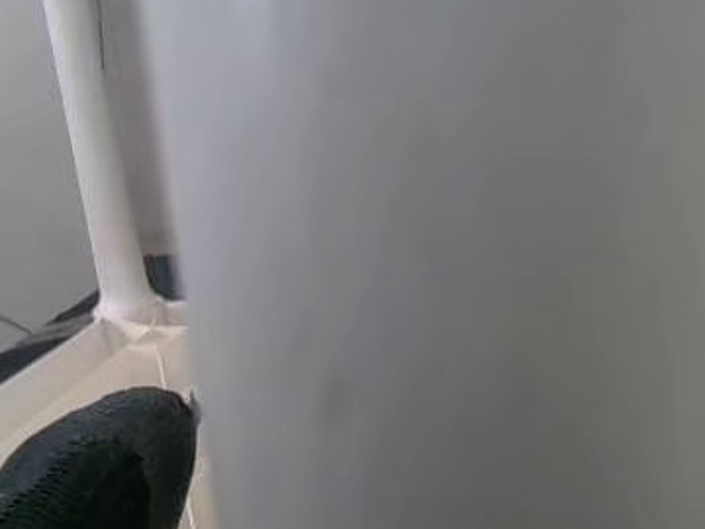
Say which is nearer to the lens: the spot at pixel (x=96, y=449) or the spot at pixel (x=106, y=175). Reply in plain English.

Between the spot at pixel (x=106, y=175) and the spot at pixel (x=96, y=449), the nearer to the camera turns out to be the spot at pixel (x=96, y=449).

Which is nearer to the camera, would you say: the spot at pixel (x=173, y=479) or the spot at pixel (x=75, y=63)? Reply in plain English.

Out of the spot at pixel (x=173, y=479) and the spot at pixel (x=75, y=63), closest to the camera is the spot at pixel (x=173, y=479).

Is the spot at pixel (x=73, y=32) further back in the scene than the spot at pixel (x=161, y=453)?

Yes.

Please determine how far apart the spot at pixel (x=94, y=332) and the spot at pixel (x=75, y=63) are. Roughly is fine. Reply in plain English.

The direct distance between the spot at pixel (x=94, y=332) and the spot at pixel (x=75, y=63) works out to 183 millimeters.

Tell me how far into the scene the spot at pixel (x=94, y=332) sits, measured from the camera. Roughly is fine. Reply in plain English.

Relative to the camera, the spot at pixel (x=94, y=332) sits at a depth of 562 millimeters.

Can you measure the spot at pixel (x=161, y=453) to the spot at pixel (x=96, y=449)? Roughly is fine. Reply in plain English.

The 3D distance between the spot at pixel (x=161, y=453) and the spot at pixel (x=96, y=449) comes to 9 millimeters.

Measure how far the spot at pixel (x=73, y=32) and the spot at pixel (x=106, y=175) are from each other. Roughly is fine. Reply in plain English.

The Euclidean distance from the spot at pixel (x=73, y=32) to the spot at pixel (x=106, y=175) measures 97 millimeters.

